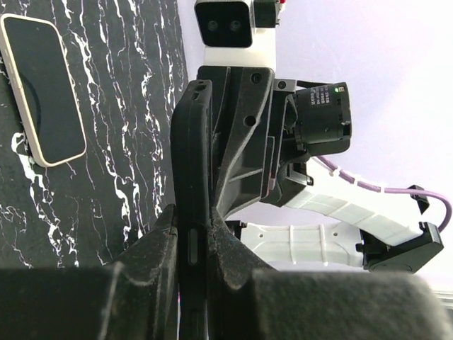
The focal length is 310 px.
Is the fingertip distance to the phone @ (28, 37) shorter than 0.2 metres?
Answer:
no
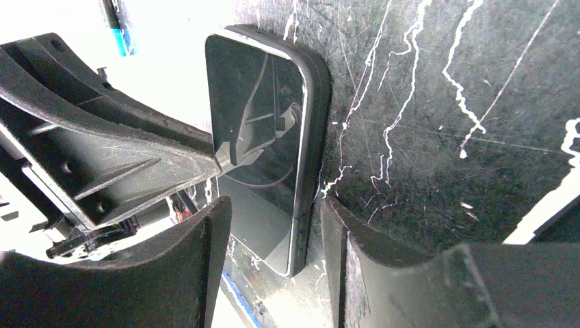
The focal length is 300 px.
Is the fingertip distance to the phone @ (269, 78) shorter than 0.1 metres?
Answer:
yes
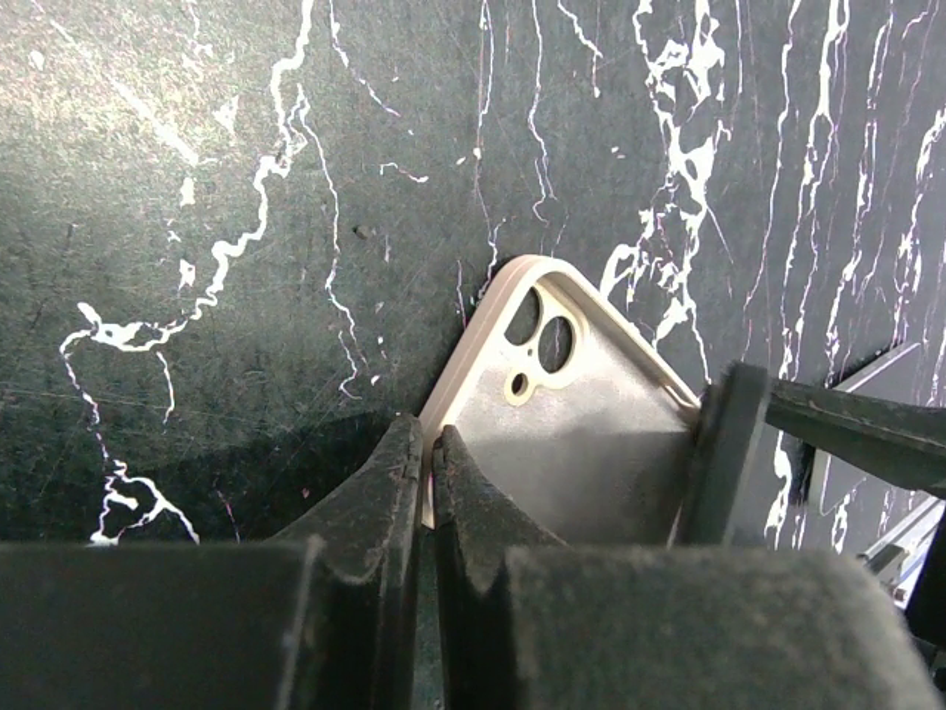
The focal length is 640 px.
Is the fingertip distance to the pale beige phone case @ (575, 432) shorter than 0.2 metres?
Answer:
yes
